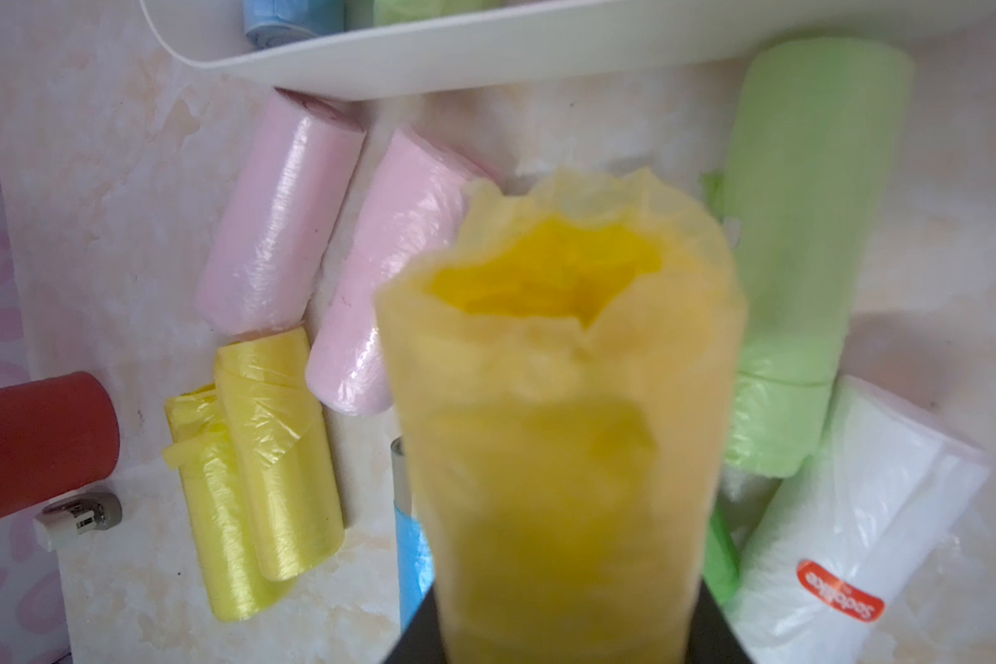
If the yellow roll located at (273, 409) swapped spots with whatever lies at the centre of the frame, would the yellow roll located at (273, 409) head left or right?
right
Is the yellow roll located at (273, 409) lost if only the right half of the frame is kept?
yes
